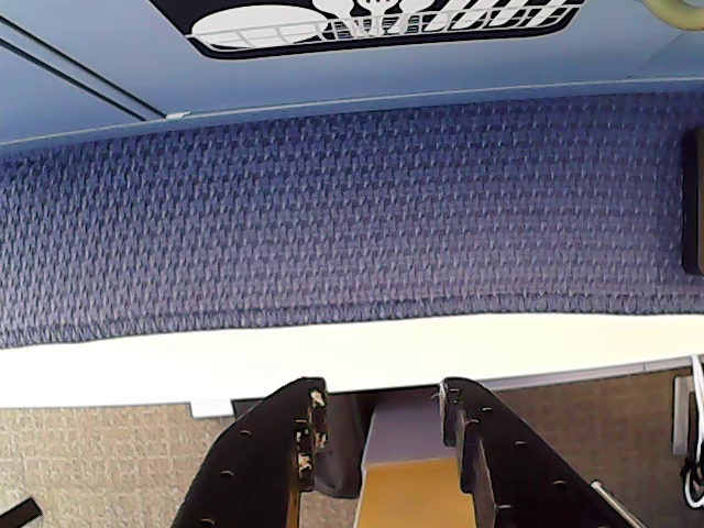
The camera's distance to the spot at <564, 210> comes out to 32.3 cm.
The spot at <76, 301> appears at a camera distance of 33.5 cm.
The estimated depth of the spot at <536, 78> from the camera is 29.9 cm.
